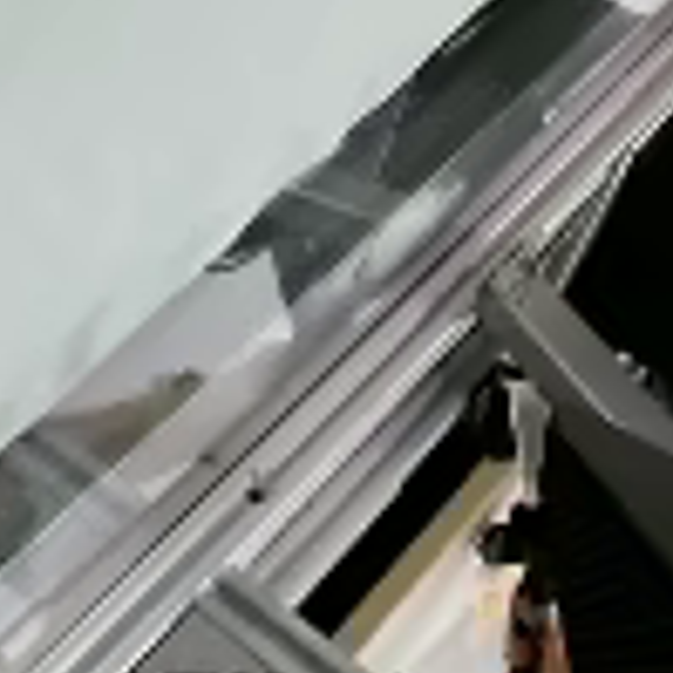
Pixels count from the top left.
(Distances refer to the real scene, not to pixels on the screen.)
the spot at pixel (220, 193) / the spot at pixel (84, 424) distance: 7.2 centimeters.
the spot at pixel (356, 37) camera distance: 38.3 centimeters.
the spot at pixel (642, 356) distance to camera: 76.4 centimeters.
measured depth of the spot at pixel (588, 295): 77.3 centimeters.
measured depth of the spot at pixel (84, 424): 40.3 centimeters.
